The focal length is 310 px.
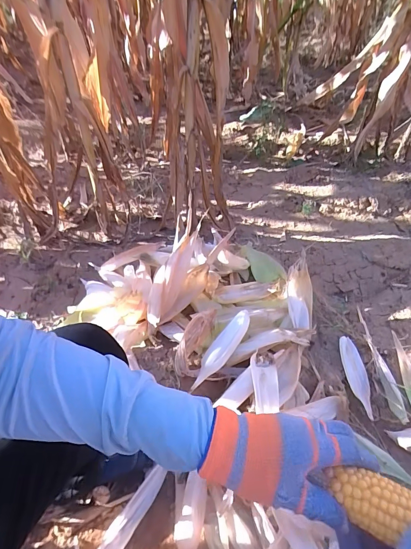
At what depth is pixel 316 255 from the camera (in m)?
1.086

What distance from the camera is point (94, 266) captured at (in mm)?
974

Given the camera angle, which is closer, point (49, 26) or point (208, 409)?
point (208, 409)

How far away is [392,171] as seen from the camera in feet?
4.382

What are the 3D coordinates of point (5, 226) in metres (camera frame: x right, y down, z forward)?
(-0.713, -0.169, 1.115)

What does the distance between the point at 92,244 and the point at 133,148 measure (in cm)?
47.4

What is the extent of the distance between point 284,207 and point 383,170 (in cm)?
48.3

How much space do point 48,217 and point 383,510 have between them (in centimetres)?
110.2

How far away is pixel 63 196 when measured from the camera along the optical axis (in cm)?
123.9

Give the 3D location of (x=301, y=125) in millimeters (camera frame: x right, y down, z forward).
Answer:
(466, -720, 1512)

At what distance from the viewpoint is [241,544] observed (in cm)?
56.0

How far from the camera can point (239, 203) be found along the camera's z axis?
1279 millimetres

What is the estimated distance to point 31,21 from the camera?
0.640 metres

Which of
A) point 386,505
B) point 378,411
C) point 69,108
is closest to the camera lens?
point 386,505

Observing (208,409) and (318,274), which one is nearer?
(208,409)

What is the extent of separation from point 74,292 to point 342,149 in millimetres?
1350

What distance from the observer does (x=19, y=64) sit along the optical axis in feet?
4.489

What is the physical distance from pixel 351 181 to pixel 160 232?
0.838 metres

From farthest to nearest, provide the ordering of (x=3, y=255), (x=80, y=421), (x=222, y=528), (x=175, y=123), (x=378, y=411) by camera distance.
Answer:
(x=3, y=255) → (x=175, y=123) → (x=378, y=411) → (x=222, y=528) → (x=80, y=421)

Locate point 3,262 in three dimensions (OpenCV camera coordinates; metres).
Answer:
(-0.620, -0.038, 0.960)

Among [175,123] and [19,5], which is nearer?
[19,5]

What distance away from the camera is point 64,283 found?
95.1cm

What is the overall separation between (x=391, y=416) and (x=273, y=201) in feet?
2.800
